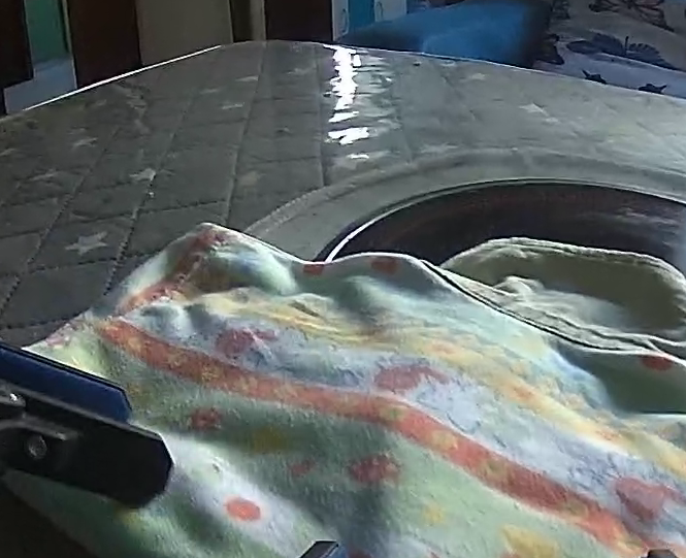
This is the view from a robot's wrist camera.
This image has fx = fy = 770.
far object the spot at x=137, y=171 vs the spot at x=317, y=250: The spot at x=137, y=171
the spot at x=90, y=243 or the spot at x=160, y=121 in front: The spot at x=90, y=243
the spot at x=628, y=144 depth estimate: 47.5cm
distance from camera to the spot at x=202, y=392: 23.5cm
